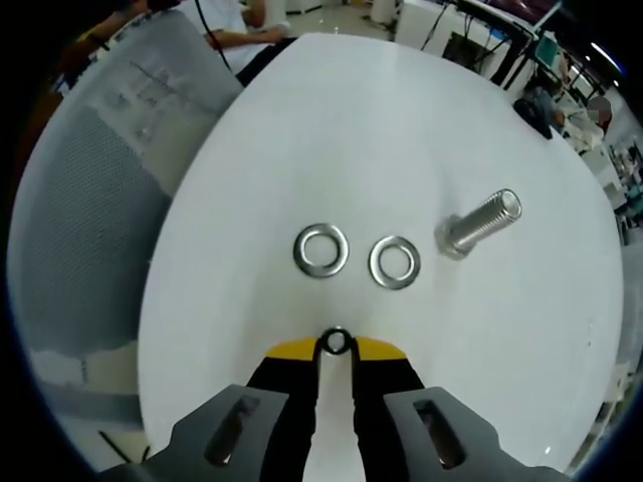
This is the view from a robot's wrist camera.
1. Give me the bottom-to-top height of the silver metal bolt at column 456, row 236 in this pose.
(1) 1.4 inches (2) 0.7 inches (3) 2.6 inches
(3)
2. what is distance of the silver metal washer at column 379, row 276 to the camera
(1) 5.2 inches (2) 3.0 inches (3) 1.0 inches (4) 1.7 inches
(1)
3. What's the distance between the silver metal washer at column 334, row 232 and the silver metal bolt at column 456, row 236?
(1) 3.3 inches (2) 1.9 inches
(1)
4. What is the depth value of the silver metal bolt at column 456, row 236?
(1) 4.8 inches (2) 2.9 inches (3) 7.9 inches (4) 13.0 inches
(1)
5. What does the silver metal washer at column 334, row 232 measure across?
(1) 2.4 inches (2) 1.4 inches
(2)
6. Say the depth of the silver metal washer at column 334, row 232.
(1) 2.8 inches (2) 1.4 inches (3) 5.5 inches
(3)
